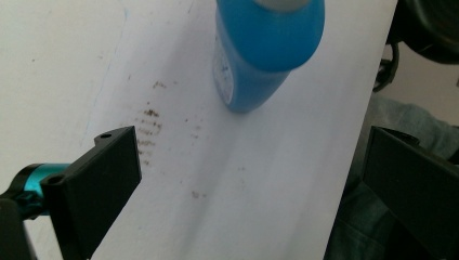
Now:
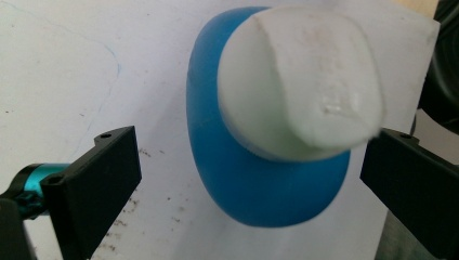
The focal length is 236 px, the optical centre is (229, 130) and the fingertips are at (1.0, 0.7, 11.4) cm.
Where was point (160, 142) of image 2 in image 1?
[173, 75]
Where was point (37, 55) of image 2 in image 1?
[47, 5]
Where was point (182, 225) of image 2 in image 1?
[200, 140]
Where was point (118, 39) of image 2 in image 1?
out of view
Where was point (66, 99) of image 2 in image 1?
[83, 44]
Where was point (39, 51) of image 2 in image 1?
[48, 1]
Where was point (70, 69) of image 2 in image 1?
[81, 16]
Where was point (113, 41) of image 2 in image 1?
out of view
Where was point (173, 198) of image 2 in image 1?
[190, 120]
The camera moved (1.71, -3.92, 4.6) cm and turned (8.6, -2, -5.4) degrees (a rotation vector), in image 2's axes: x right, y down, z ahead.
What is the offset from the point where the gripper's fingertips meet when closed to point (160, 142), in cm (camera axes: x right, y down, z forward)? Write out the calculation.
In image 1: (173, 75)
Lens distortion: small
Without the rotation = (173, 75) rotated by (-8.6, 2, 5.4) degrees = (186, 107)
Disparity in y = 107 - 142 = -35 px
Pixels from centre = 107 - 130 = -23 px
Depth = (focal length * move down - pixels from centre * move ahead) / disparity = (236 * (-3.92) - (-23) * 4.6) / (-35) = (-925.12 - (-105.8)) / (-35) = -819.32 / (-35) = 23.4 cm
Right of the camera = (x - centre x) * depth / focal length = (160 - 229) * 23.4 / 236 = -6.8 cm
Down from the camera = (y - centre y) * depth / focal length = (142 - 130) * 23.4 / 236 = 1.2 cm
From the fingertips = (right, down, depth) - fingertips = (-6.8, 1.2, 23.4) - (1.0, 0.7, 11.4) = (-7.8, 0.5, 12.0) cm
Would the fingertips close on that exact spot? no
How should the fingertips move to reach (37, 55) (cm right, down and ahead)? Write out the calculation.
In image 1: (47, 5)
Lens distortion: small
Without the rotation = (47, 5) rotated by (-8.6, 2, 5.4) degrees = (81, 35)
Disparity in x = 81 - 37 = 44 px
Pixels from centre = 81 - 229 = -148 px
Depth = (focal length * move right - pixels from centre * move ahead) / disparity = (236 * 1.71 - (-148) * 4.6) / 44 = (403.56 - (-680.8)) / 44 = 1084.36 / 44 = 24.6 cm
Right of the camera ≈ -20.3 cm
Down from the camera ≈ -7.8 cm
From the fingertips = (right, down, depth) - fingertips = (-20.3, -7.8, 24.6) - (1.0, 0.7, 11.4) = (-21.3, -8.5, 13.2) cm
Would the fingertips close on that exact spot? no
